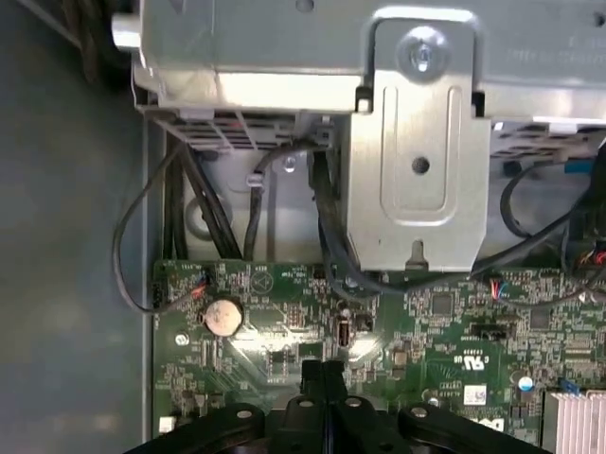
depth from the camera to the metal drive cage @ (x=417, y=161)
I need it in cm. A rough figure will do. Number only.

13

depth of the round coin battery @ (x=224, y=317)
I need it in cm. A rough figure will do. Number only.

20

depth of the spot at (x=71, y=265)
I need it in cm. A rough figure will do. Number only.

13

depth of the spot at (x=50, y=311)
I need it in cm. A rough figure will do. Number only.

12

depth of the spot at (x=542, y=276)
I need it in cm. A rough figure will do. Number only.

21

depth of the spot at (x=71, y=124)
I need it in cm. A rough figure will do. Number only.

13

